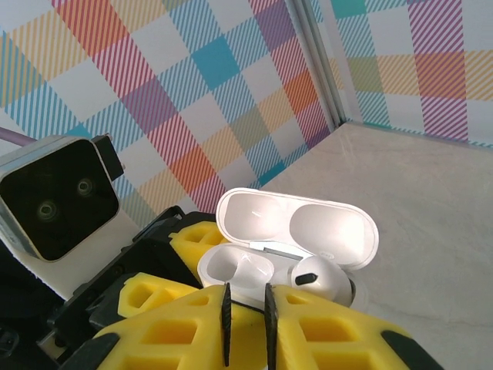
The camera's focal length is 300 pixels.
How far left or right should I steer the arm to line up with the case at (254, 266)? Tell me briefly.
0.3 centimeters to the right, roughly.
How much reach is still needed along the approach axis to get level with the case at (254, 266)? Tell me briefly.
Looks like 1.8 centimeters.
